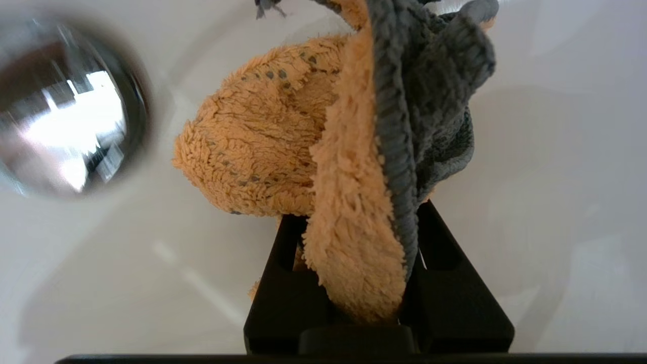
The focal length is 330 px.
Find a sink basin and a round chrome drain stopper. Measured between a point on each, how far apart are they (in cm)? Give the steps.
Sink basin: pixel (555, 176), depth ~ 13.5 cm
Round chrome drain stopper: pixel (65, 111), depth ~ 13.9 cm
Gap across the image ~ 20.8 cm
Depth gap = 13.9 - 13.5 = 0.4 cm
Distance = sqrt(gap across the image**2 + depth gap**2) = sqrt(20.8**2 + 0.4**2) = 20.8 cm
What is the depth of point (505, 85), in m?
0.126
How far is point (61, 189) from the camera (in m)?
0.148
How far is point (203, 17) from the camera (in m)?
0.130
